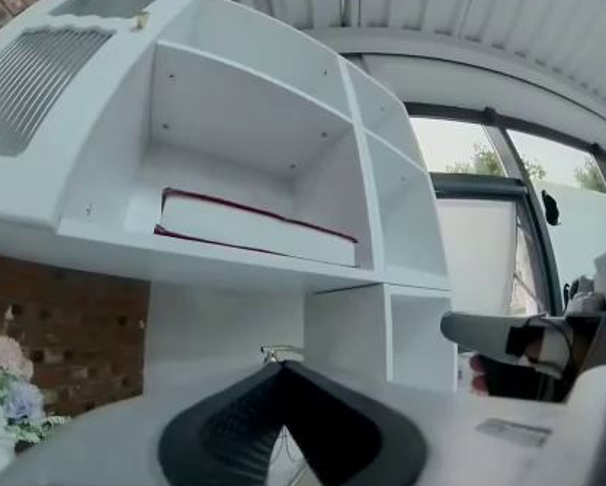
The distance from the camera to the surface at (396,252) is 63.5 centimeters.
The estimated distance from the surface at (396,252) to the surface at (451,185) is 86.8 centimeters.
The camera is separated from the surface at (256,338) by 74.7 centimeters.
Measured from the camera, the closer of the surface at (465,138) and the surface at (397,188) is the surface at (397,188).
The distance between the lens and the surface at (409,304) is 56.6 centimeters.
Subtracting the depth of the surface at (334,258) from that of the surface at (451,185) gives 84.6 centimeters.
